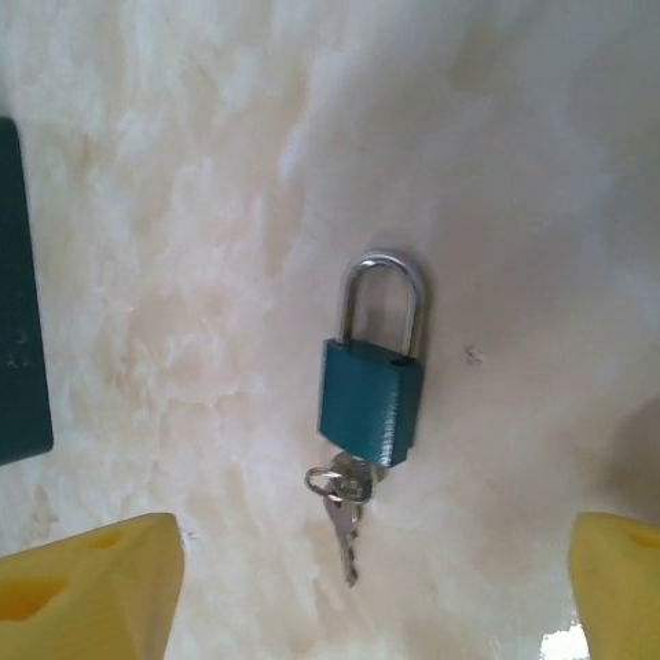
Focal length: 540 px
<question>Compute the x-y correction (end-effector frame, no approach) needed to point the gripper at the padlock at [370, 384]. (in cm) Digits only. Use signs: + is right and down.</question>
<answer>-0.1, -1.0</answer>
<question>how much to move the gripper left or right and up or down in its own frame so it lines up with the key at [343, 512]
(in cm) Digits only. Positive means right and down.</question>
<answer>-0.9, 3.6</answer>
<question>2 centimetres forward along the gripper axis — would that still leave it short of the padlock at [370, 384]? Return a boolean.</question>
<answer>True</answer>
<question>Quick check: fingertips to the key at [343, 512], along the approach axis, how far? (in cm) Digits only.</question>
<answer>4.4</answer>
